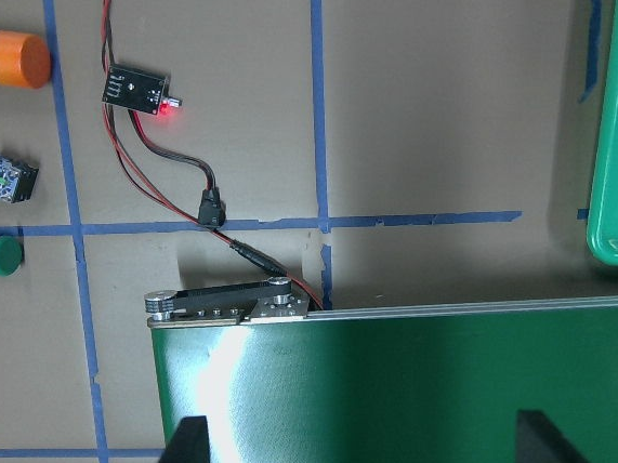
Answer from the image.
How distant is the green button at (4, 252) from the gripper fingertips? (in centimetres)
44.0 centimeters
